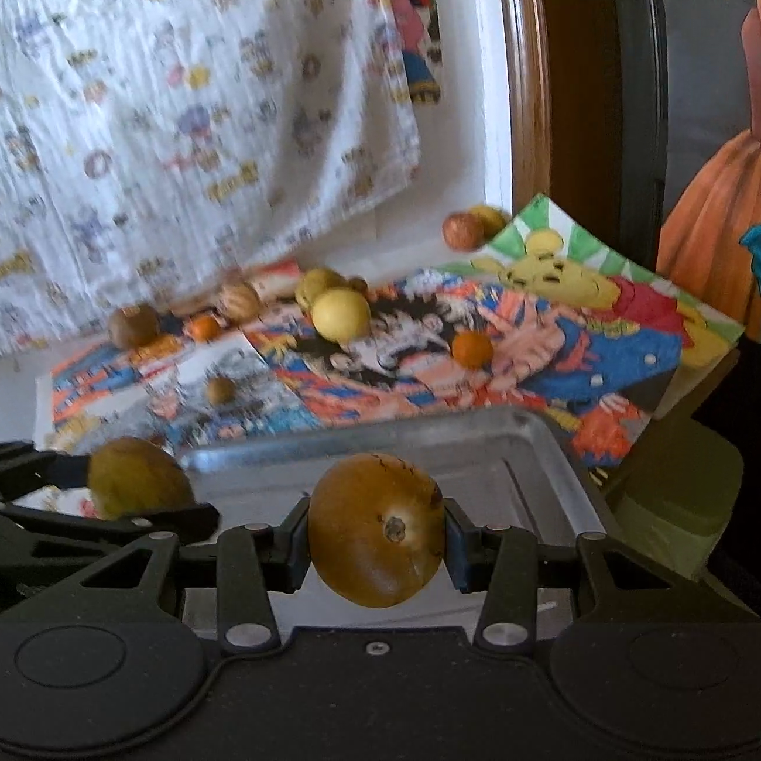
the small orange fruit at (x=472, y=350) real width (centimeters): 3.8
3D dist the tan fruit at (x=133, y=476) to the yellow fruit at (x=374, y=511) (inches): 5.2
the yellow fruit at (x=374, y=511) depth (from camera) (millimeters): 116
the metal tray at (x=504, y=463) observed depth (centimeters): 29.4
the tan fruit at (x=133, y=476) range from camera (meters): 0.182
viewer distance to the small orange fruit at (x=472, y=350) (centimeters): 38.4
